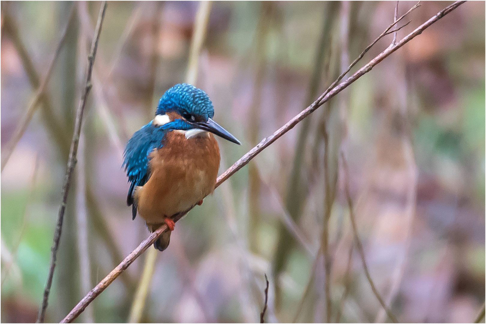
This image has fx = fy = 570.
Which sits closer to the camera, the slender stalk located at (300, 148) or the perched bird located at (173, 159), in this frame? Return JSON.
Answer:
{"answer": "perched bird"}
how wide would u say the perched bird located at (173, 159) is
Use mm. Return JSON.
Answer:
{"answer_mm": 74}
